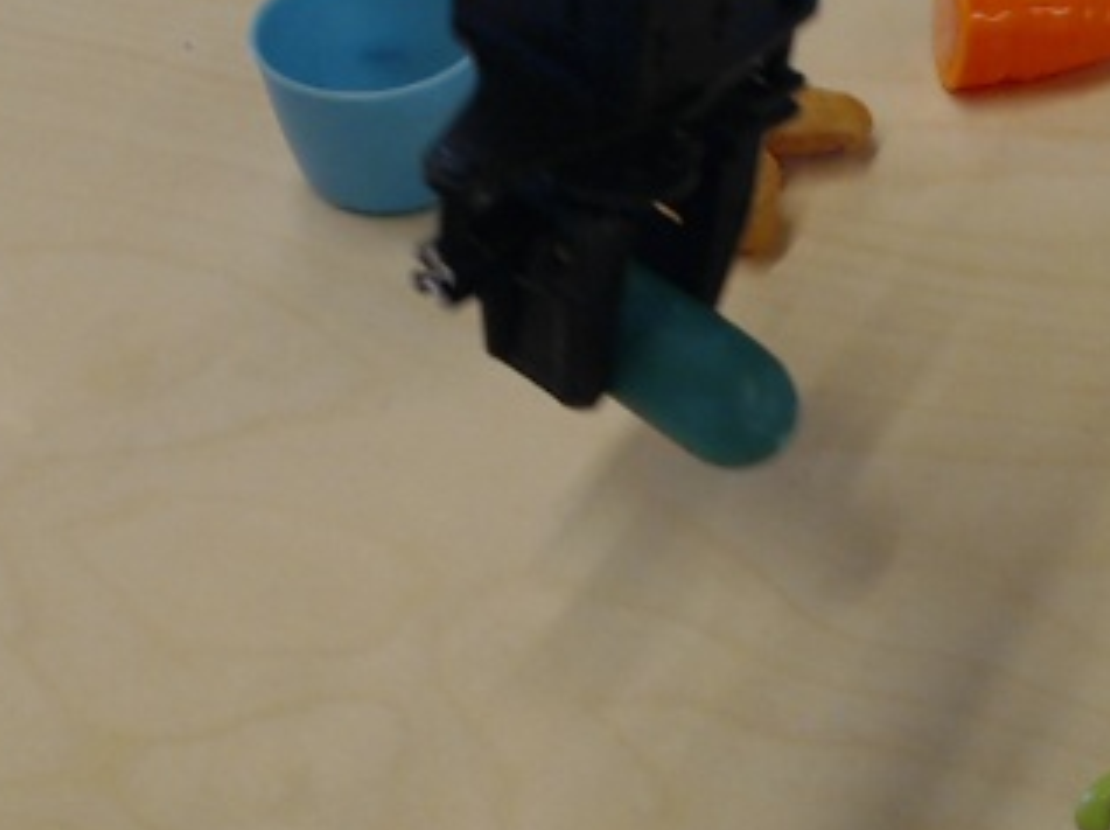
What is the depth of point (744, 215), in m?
0.43
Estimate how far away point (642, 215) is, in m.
0.43
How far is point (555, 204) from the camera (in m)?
0.38
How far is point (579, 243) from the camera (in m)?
0.38
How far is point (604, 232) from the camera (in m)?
0.39
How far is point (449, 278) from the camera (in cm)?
37.7
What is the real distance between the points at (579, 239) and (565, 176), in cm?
1.2
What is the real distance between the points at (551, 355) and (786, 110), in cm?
7.3
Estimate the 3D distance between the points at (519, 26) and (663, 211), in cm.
5.7
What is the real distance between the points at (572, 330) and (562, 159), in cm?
3.8
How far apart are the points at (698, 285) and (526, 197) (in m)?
0.06
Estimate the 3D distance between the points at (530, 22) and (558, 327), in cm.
5.6
